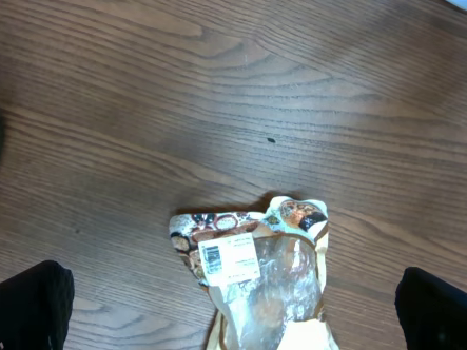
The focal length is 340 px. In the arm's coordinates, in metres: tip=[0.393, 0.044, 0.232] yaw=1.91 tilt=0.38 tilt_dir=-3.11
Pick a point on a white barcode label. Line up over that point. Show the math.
White barcode label: pixel (227, 253)
Going straight down, the gripper lands at: (202, 172)
Offset right in the image ≈ 0.021 m
Offset up in the image ≈ -0.069 m
Image right, in the arm's axes = (cos(yaw), sin(yaw)) = (cos(1.91), sin(1.91)) = (-0.333, 0.943)
Image up, in the arm's axes = (-sin(yaw), cos(yaw)) = (-0.943, -0.333)
Move = offset right × image right + offset up × image up = 0.021 × (-0.333, 0.943) + (-0.069) × (-0.943, -0.333) = (0.058, 0.043) m
Goal = tip + move = (0.393, 0.044) + (0.058, 0.043) = (0.451, 0.087) m
Length of the move = √(0.058² + 0.043²) = 0.072 m
Lined up before moving (within 0.02 m)? 0.072 ≥ 0.02, so no
